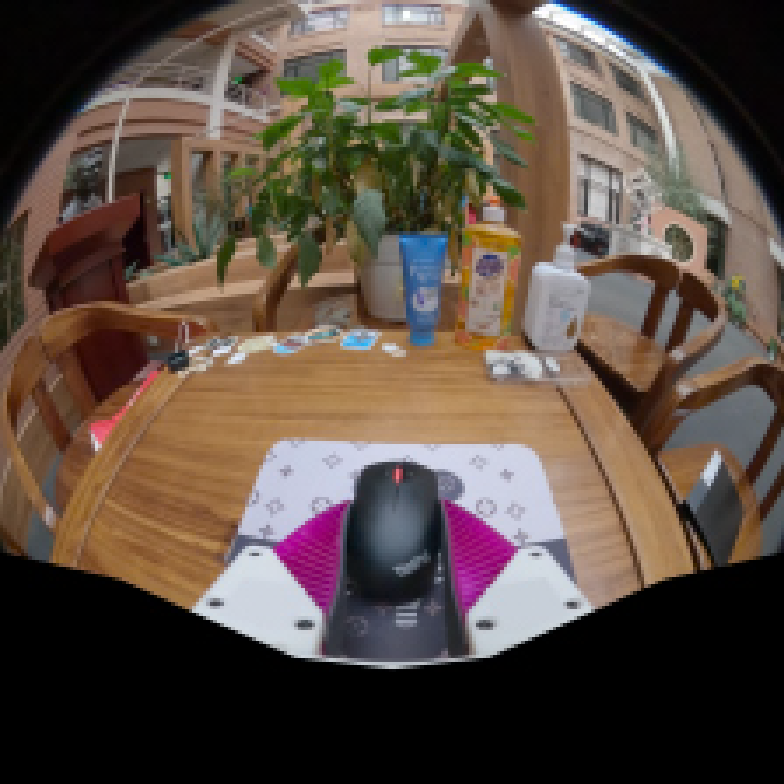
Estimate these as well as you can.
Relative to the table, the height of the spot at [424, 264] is 0.119 m.
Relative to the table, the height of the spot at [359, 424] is 0.000 m.
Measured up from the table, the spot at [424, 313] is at 0.049 m.
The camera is 0.210 m above the table.
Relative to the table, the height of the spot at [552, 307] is 0.075 m.
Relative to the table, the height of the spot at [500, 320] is 0.050 m.
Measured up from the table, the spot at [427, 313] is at 0.048 m.
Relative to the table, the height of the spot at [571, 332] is 0.041 m.
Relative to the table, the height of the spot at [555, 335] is 0.033 m.
